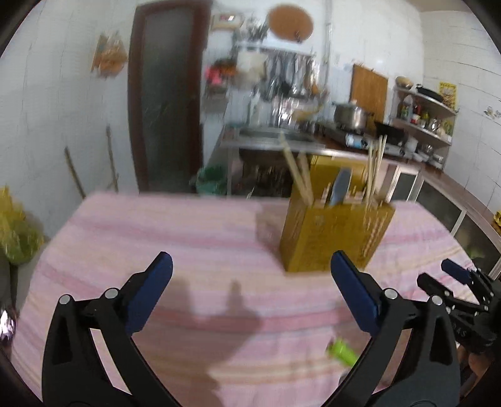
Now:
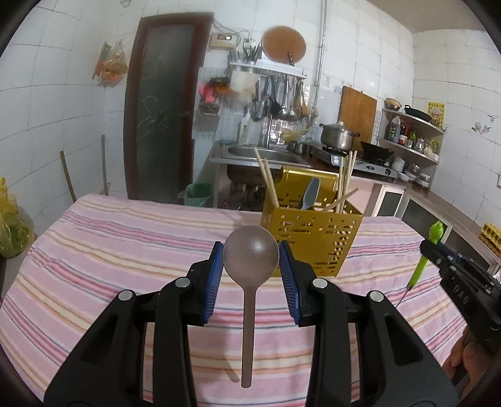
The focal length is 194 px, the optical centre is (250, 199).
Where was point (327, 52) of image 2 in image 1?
[335, 30]
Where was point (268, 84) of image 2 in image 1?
[276, 64]
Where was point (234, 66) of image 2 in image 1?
[239, 46]
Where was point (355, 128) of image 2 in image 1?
[367, 107]
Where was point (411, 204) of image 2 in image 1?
[425, 186]
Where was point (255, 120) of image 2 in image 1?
[265, 100]
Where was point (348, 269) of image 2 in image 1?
[375, 261]
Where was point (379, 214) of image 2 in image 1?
[395, 197]
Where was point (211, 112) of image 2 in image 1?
[219, 95]
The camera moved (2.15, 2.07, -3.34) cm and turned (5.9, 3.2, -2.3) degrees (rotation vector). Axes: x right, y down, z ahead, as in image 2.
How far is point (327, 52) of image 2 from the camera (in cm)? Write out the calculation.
Match in image 1: (335, 30)
Lens distortion: too large to triangulate
Depth by eye ≈ 122.7 cm
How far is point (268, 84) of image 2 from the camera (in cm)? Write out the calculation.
Match in image 1: (276, 64)
Lens distortion: too large to triangulate
Depth by eye ≈ 128.7 cm
